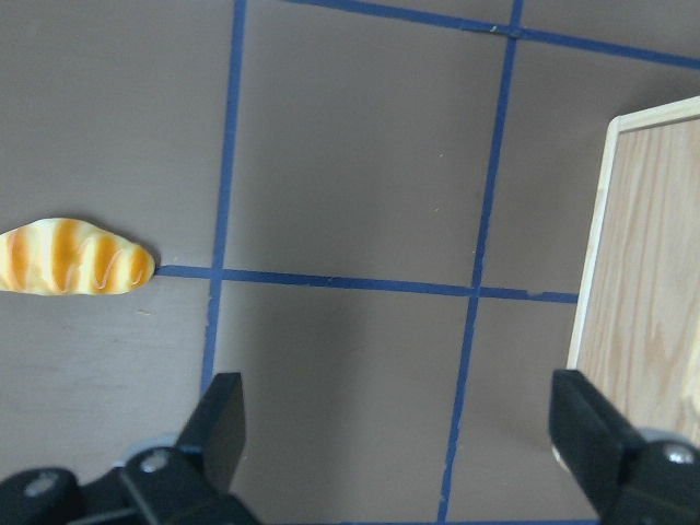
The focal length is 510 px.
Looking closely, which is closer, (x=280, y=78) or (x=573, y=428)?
(x=573, y=428)

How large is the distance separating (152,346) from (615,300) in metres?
0.411

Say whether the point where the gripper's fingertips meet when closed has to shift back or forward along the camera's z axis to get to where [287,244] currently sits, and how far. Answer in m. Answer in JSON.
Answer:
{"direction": "forward", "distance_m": 0.296}

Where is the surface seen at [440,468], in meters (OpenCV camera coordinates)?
(0.080, 0.206, 0.507)

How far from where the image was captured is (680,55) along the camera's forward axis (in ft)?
1.606

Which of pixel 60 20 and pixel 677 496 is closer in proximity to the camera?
pixel 677 496

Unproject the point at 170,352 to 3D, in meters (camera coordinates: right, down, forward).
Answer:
(-0.167, 0.081, 0.451)

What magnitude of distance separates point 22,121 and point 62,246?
10.9cm

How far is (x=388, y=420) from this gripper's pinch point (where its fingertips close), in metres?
0.353

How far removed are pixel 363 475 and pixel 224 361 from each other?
17.5cm

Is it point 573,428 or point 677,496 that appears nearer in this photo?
point 677,496

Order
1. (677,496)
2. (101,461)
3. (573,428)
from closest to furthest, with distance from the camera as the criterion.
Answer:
(677,496) → (573,428) → (101,461)

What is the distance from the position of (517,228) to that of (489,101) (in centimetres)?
12.1

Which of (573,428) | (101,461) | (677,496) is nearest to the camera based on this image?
(677,496)

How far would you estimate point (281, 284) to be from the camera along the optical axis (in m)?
0.459

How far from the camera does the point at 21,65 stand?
403 millimetres

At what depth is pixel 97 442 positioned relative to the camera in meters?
0.451

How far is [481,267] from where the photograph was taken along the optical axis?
0.486m

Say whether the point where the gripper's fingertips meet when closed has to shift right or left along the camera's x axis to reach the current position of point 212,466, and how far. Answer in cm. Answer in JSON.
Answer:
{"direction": "left", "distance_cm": 4.4}

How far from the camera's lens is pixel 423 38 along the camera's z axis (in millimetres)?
450

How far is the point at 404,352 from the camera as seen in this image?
0.485 metres

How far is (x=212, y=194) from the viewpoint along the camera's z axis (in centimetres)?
43.9

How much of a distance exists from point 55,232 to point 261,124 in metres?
0.185

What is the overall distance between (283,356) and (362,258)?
0.375ft

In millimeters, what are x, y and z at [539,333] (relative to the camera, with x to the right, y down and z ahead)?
(178, 71, 505)

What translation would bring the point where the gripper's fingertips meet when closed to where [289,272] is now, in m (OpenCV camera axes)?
(-0.074, -0.028, 0.299)

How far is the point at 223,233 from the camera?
1.459ft
